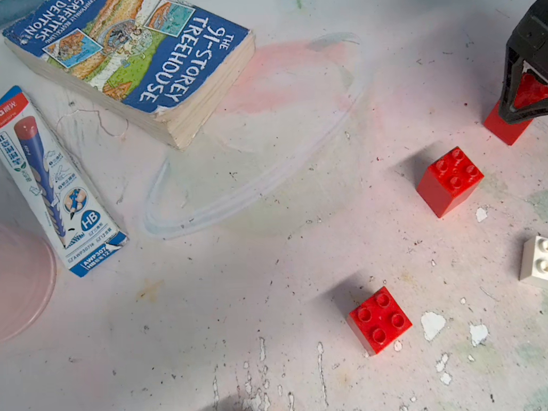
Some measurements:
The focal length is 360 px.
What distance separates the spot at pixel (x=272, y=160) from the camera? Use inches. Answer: The spot at pixel (x=272, y=160) sits about 13.2 inches away.
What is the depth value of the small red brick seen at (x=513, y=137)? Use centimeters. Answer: I'd estimate 29.2 centimeters.
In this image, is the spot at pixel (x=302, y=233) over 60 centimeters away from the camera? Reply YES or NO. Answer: NO.
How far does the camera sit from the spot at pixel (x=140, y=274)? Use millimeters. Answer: Looks like 316 millimeters.
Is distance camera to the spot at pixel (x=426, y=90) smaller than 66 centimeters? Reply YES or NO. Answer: YES.
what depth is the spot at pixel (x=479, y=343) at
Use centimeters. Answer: Looks like 24.9 centimeters.
